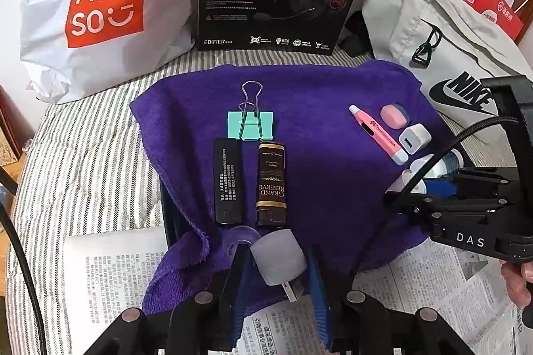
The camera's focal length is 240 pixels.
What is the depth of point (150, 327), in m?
0.067
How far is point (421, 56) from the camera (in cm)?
26.9
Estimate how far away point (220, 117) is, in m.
0.227
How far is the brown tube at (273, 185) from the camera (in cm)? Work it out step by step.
True size ~ 2.3 cm
Edges: (256, 185), (285, 185)
Size in pixels = 285 - 256 = 29 px
Distance = focal length * true size / size in pixels = 240 * 2.3 / 29 = 19.0 cm
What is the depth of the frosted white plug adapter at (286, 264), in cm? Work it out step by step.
True size ~ 2.3 cm
Edges: (262, 277), (304, 256)
Size in pixels = sqrt((304 - 262)**2 + (277 - 256)**2) = 47 px
Distance = focal length * true size / size in pixels = 240 * 2.3 / 47 = 11.7 cm
